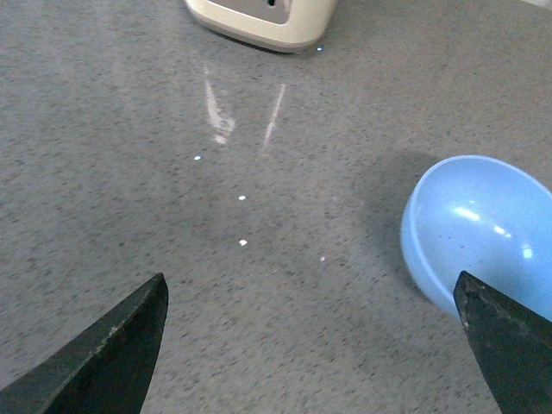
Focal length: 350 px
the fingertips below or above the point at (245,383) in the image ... above
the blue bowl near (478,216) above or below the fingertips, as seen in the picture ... above
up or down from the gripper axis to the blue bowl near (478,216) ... down
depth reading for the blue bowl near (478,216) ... 29 centimetres
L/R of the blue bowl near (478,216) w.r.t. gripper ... right
